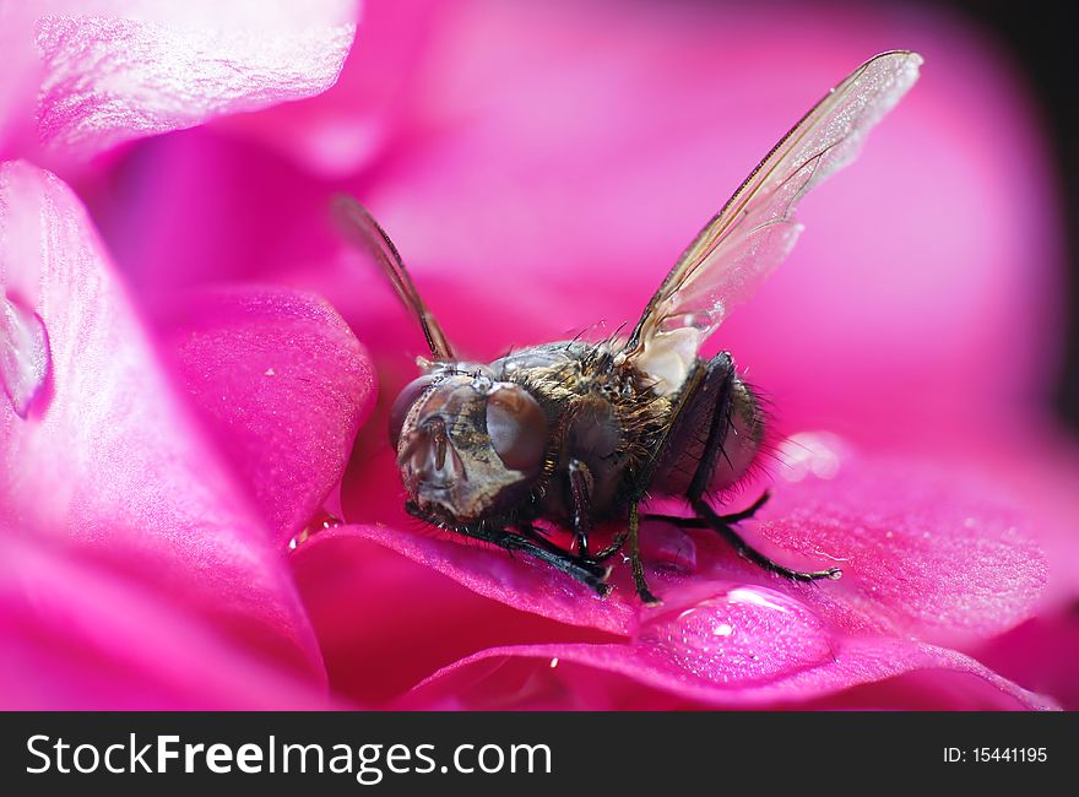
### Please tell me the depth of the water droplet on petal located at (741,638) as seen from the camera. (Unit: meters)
The camera is 0.026 m from the water droplet on petal located at (741,638).

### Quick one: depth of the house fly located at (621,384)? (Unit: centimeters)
2.9 cm from the camera.

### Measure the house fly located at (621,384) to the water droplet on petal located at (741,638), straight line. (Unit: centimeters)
That's roughly 0.5 cm.

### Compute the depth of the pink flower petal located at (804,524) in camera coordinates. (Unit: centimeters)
That's 3.1 cm.

